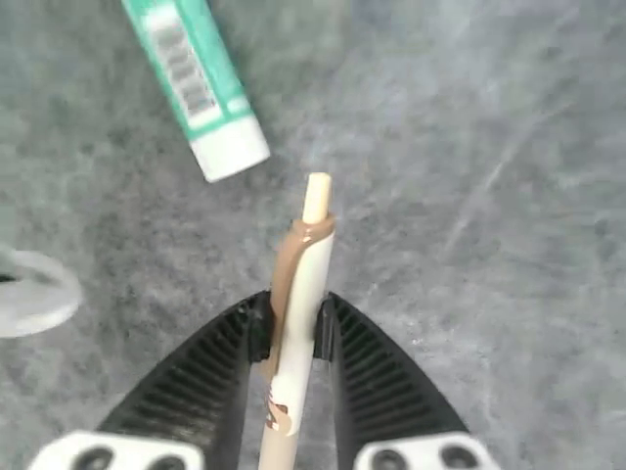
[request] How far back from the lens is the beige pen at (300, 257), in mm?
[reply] Its depth is about 119mm.
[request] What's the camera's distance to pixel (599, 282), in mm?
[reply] 139mm from the camera.
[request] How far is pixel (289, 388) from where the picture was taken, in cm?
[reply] I'd say 13.0cm.
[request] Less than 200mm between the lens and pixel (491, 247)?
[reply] yes
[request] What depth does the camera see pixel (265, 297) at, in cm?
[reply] Roughly 12.8cm from the viewpoint.
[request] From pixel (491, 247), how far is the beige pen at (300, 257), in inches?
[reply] Approximately 2.4in.
